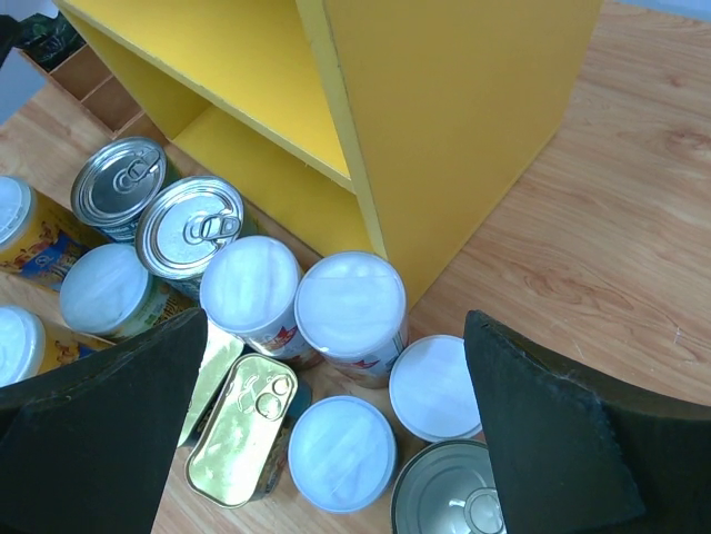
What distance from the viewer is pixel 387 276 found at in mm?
255

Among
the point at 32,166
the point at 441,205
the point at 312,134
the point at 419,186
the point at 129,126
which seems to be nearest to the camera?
the point at 312,134

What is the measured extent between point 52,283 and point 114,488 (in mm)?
323

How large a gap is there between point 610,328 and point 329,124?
0.881 ft

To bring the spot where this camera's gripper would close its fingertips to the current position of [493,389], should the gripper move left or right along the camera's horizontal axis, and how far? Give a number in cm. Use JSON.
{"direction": "right", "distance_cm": 4.5}

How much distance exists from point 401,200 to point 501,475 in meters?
0.150

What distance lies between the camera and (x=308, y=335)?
9.86 inches

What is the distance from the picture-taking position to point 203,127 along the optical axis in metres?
0.495

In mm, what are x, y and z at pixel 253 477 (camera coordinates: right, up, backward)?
(-66, -144, -289)

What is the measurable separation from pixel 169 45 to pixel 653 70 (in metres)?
0.445

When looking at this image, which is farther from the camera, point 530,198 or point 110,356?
point 530,198

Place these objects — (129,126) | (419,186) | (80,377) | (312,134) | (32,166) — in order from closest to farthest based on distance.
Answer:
(80,377) → (312,134) → (419,186) → (129,126) → (32,166)

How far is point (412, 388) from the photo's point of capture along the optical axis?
0.866 feet

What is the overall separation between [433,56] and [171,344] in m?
0.148

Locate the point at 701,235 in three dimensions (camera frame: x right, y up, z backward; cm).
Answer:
(28.5, 2.3, -34.9)

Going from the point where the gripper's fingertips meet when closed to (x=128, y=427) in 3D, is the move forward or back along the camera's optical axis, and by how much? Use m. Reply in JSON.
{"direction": "back", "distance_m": 0.049}

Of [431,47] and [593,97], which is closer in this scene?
[431,47]

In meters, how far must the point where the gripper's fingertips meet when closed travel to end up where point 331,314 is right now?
0.103

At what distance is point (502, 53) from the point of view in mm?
226

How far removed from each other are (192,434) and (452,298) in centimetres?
22.8

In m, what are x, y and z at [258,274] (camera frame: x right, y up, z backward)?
(-0.059, -0.006, -0.272)

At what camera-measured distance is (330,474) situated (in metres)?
0.262

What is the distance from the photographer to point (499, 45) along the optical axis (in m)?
0.217

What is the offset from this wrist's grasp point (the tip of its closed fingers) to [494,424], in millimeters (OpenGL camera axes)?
(46, -24, 31)

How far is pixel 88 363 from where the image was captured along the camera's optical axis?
3.78 inches

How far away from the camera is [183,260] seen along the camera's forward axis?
30.2 cm

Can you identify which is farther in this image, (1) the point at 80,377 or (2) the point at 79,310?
(2) the point at 79,310
